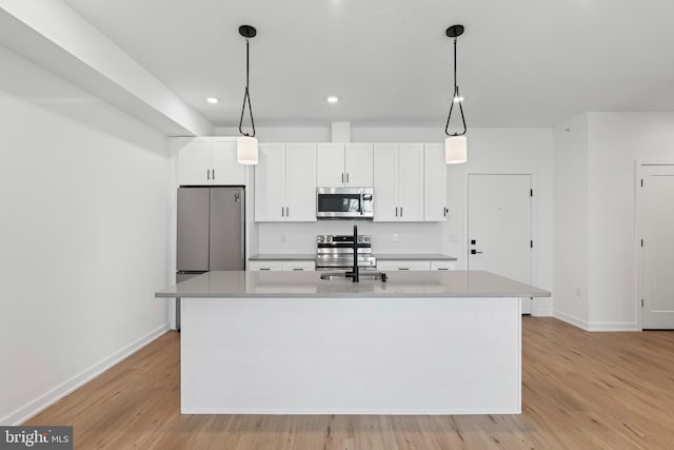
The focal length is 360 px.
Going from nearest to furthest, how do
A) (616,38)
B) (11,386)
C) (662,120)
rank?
(11,386), (616,38), (662,120)

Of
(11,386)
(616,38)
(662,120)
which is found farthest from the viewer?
(662,120)

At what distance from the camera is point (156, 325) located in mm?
4137

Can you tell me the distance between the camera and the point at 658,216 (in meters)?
4.43

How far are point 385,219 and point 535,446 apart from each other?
2993 millimetres

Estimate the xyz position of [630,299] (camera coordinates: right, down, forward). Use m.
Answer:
(3.65, 0.93, 4.42)

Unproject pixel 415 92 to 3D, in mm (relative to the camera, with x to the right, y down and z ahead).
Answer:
(828, -1401, 3750)

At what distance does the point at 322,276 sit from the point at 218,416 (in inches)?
47.4

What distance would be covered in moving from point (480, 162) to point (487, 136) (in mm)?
392

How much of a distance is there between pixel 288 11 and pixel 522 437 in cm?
307

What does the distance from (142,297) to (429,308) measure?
3098mm

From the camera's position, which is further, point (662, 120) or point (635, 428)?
point (662, 120)

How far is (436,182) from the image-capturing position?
466 centimetres

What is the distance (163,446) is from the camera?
81.9 inches

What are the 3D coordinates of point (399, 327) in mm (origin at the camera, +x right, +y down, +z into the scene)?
(427, 696, 2420)

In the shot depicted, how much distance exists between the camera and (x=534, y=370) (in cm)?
319

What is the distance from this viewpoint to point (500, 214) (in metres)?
5.09

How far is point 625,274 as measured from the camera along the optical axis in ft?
14.5

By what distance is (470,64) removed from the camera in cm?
312

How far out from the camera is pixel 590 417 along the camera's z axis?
240 cm

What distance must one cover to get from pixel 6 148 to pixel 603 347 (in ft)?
18.1

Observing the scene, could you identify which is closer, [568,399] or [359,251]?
[568,399]

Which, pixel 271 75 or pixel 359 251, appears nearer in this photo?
pixel 271 75
